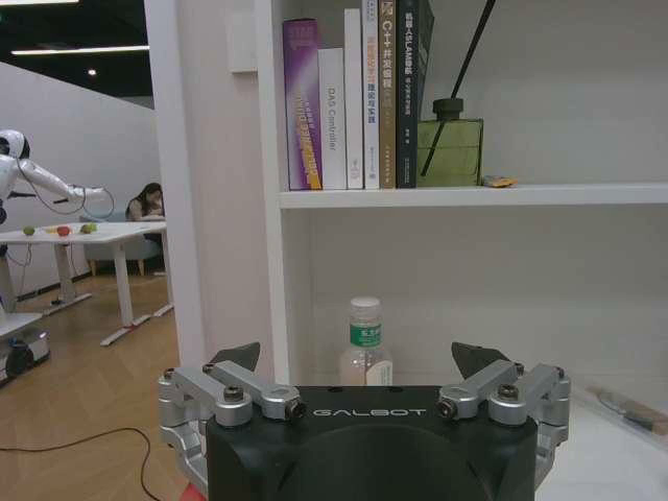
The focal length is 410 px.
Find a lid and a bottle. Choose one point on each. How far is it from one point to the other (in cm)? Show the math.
Lid: pixel (365, 308), depth ≈ 51.8 cm
Bottle: pixel (365, 364), depth ≈ 51.9 cm
Difference in the image plane ≈ 7.2 cm
Depth difference = 51.9 - 51.8 = 0.1 cm
Straight-line distance = √(difference in the image plane² + depth difference²) = √(7.2² + 0.1²) = 7.2 cm
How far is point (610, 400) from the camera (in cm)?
62.4
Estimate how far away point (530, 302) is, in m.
0.714
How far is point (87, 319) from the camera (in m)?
3.298
